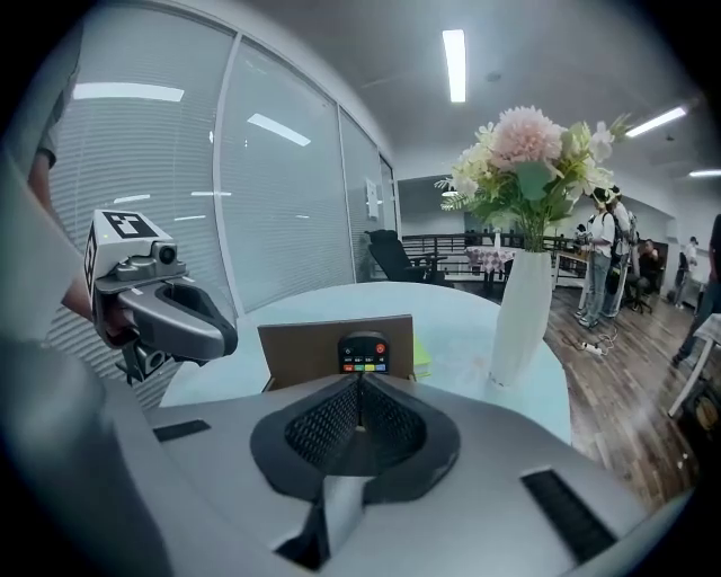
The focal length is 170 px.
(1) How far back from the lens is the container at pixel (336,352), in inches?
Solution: Roughly 6.2 in
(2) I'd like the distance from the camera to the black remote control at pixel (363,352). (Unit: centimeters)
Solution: Roughly 14.2 cm
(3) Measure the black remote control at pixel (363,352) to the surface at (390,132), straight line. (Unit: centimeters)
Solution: Roughly 407.8 cm
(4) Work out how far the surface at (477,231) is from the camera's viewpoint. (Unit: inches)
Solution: Roughly 135.4 in
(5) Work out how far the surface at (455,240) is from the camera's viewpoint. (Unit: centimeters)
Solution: Roughly 353.0 cm
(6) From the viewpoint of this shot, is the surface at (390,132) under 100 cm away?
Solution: No
